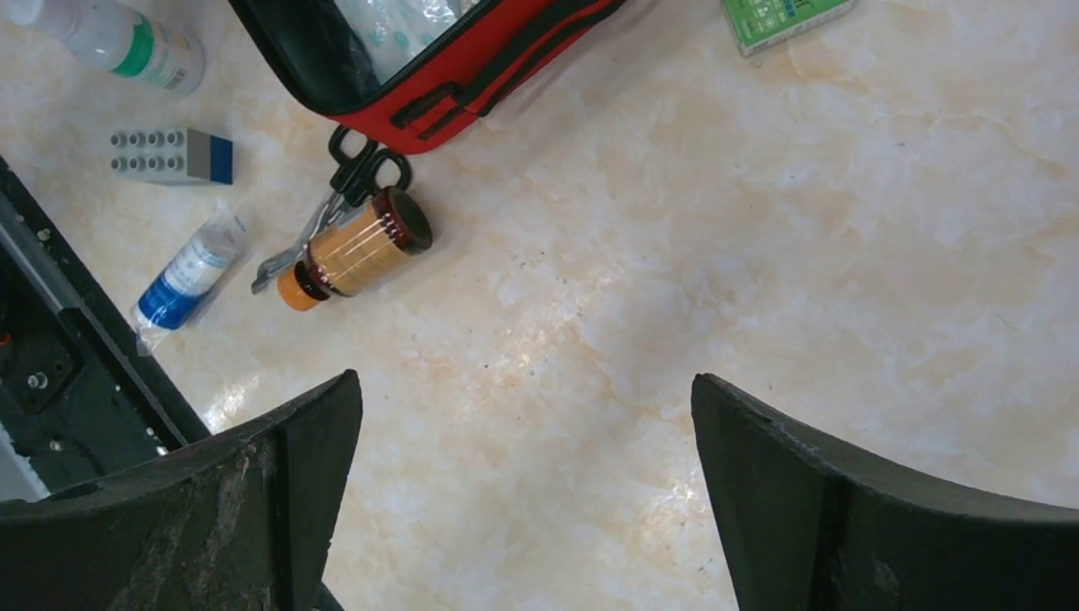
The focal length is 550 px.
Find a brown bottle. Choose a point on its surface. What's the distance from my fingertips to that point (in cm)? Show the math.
Where the fingertips would meet: pixel (525, 385), depth ≈ 14.9 cm
Brown bottle: pixel (375, 238), depth ≈ 32.0 cm
Ahead = object depth − fingertip depth = 32.0 − 14.9 = 17.1 cm
Right of the fingertips ≈ -9.2 cm
Down from the fingertips ≈ -6.2 cm
Straight-line distance = √(ahead² + right² + down²) = √(17.1² + (-9.2)² + (-6.2)²) = 20.4 cm
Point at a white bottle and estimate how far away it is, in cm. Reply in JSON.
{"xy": [106, 32], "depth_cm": 33.1}
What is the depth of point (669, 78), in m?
0.32
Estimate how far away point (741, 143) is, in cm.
30.7
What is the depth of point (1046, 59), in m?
0.27
